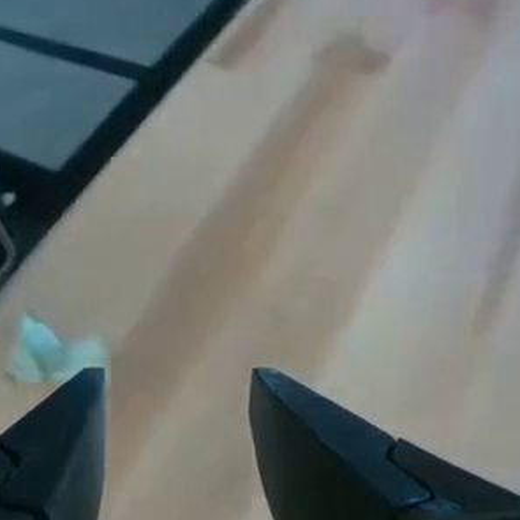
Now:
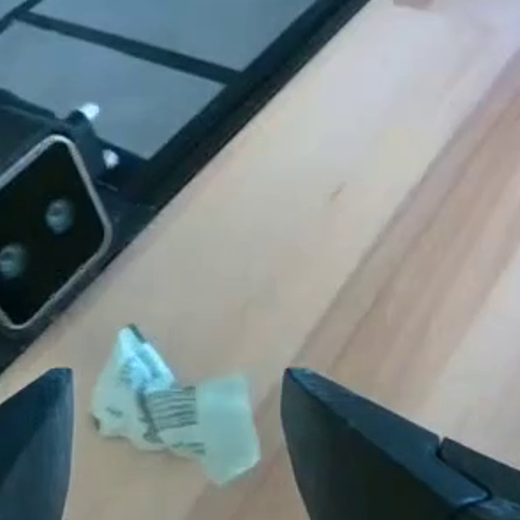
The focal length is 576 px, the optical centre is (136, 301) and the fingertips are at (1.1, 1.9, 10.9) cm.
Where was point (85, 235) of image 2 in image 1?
out of view
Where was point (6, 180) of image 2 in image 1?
out of view
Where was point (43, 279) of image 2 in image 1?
out of view
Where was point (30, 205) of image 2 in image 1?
out of view
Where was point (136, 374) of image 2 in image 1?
[35, 343]
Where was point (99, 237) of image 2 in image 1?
[4, 255]
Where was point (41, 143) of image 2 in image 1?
out of view
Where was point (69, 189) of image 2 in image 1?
out of view
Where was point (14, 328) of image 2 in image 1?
out of view
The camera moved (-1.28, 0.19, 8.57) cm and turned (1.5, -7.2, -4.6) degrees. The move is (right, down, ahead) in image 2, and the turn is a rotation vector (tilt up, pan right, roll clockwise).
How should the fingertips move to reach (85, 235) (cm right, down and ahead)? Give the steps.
Same point in image 1: out of view, so can't triangulate
Depth by eye ≈ 16.3 cm
Right of the camera = (x - centre x) · depth / focal length = (85 - 136) · 16.3 / 576 = -1.4 cm
Down from the camera = (y - centre y) · depth / focal length = (235 - 301) · 16.3 / 576 = -1.9 cm
Offset = (right, down, depth) - fingertips = (-1.4, -1.9, 16.3) - (1.1, 1.9, 10.9) = (-2.5, -3.8, 5.4) cm
Between the fingers? no
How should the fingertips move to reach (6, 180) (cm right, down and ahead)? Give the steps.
Same point in image 1: out of view, so can't triangulate
Depth by eye ≈ 13.8 cm
Right of the camera = (x - centre x) · depth / focal length = (6 - 136) · 13.8 / 576 = -3.1 cm
Down from the camera = (y - centre y) · depth / focal length = (180 - 301) · 13.8 / 576 = -2.9 cm
Offset = (right, down, depth) - fingertips = (-3.1, -2.9, 13.8) - (1.1, 1.9, 10.9) = (-4.2, -4.8, 2.9) cm
Between the fingers? no
